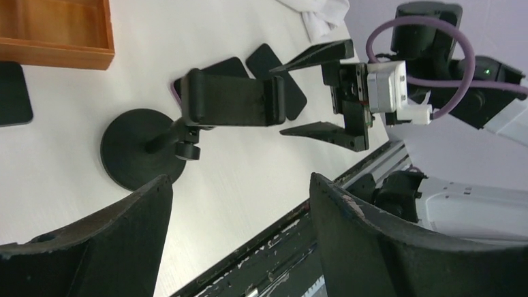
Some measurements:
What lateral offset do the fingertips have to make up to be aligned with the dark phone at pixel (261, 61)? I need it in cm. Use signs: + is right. 3.8
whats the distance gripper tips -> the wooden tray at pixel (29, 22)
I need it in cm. 35.2
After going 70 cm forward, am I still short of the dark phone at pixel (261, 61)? No.
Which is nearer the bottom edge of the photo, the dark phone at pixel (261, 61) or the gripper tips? The gripper tips.
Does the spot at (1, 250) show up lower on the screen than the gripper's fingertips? Yes.
